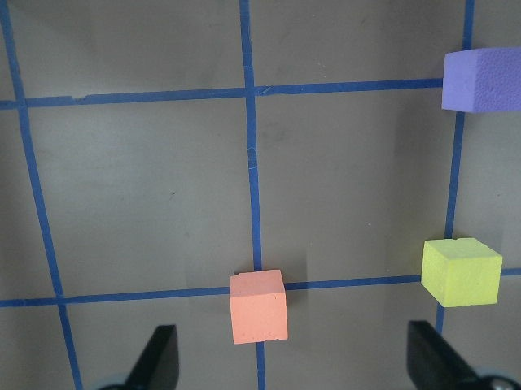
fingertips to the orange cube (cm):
25.7
